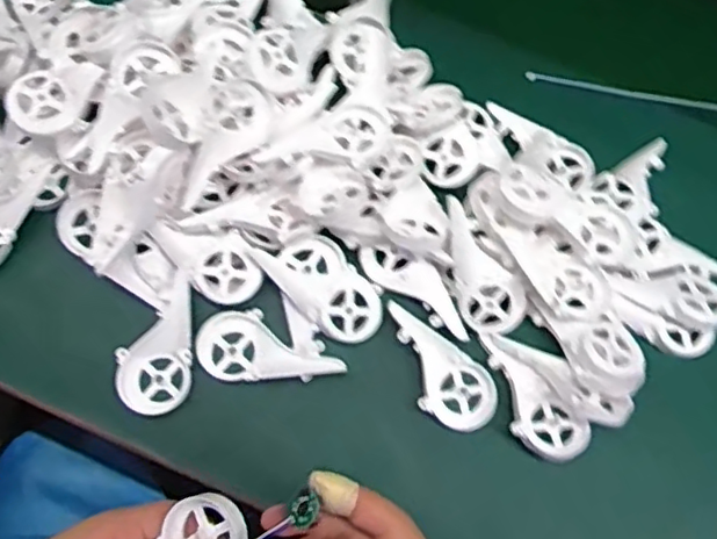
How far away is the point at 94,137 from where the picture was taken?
1.515 feet

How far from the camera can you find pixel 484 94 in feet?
1.745

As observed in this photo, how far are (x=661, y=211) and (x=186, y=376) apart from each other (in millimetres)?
360

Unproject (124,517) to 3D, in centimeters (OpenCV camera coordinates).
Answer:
(-11.8, 12.5, 35.4)

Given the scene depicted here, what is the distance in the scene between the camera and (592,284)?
48.1cm

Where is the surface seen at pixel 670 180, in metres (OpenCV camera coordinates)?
(0.234, -0.067, 0.527)

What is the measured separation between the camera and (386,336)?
0.467 meters

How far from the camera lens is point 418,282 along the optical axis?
0.481m

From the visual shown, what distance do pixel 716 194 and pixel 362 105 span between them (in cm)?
27.6

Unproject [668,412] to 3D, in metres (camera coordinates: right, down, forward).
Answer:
(0.227, 0.105, 0.514)

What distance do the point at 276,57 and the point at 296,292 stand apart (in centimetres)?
15.9

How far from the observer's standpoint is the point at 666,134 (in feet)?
1.758

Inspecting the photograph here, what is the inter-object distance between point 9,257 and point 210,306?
5.47 inches

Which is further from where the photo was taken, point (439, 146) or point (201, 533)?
point (439, 146)

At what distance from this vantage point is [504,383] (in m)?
0.462

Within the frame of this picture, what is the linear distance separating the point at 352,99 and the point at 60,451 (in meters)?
0.418

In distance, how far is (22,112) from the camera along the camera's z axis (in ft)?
1.500

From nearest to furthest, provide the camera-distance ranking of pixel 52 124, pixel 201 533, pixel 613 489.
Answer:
pixel 201 533
pixel 52 124
pixel 613 489

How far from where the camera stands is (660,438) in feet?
1.674

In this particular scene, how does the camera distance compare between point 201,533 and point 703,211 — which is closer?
point 201,533

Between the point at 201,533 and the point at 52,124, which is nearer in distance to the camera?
the point at 201,533

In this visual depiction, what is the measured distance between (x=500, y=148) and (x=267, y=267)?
189mm

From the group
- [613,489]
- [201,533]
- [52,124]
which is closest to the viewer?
[201,533]
